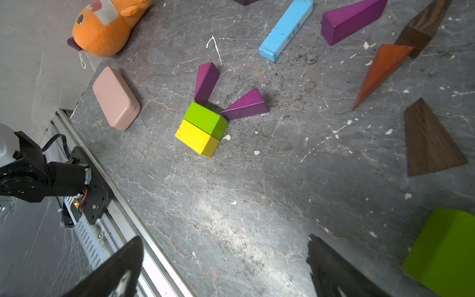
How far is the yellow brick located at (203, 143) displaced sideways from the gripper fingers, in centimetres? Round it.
Left: 4 cm.
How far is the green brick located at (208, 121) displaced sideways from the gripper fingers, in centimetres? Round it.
Left: 3 cm.
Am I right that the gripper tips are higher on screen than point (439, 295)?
Yes.
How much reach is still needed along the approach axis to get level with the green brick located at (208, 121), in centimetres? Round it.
17 cm.
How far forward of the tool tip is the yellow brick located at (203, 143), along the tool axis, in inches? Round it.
6 in.
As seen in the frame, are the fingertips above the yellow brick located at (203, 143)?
No.
